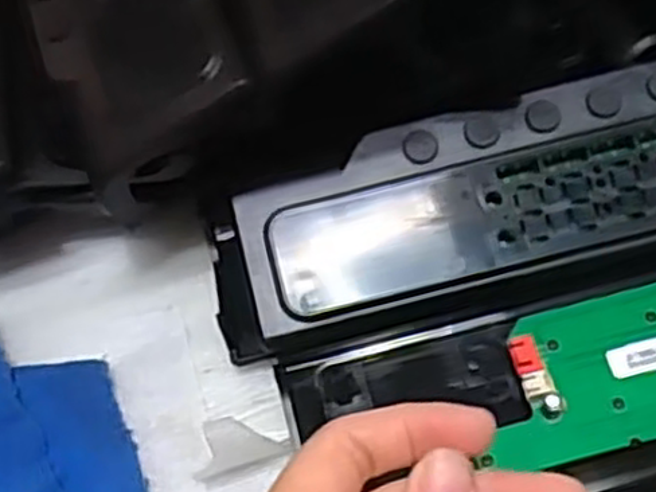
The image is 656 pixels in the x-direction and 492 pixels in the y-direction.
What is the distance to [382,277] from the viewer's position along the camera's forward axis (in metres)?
0.304

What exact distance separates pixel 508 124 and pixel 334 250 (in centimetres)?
7.6

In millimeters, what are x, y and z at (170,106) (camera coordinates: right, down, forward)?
(-49, -43, 291)

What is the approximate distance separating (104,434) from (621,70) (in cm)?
21.7

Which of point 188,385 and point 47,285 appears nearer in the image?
point 188,385

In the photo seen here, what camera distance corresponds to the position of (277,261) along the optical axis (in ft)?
1.006

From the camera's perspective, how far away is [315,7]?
0.287 meters

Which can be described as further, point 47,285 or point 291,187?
point 47,285

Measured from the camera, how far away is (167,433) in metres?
0.308

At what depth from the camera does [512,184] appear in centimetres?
31.3

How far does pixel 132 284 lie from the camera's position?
1.143 ft

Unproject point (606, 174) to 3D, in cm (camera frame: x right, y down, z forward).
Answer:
(9.4, -2.4, 31.3)

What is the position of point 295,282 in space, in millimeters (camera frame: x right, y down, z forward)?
(-11, 12, 303)

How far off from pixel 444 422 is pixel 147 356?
0.126m

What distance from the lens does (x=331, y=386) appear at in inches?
12.09

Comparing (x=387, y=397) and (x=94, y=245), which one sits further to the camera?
(x=94, y=245)

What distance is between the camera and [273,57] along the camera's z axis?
287 millimetres

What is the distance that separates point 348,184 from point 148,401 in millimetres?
101

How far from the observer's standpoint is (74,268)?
35.6 cm

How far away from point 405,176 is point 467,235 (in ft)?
0.096

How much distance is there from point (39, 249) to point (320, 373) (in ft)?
0.426
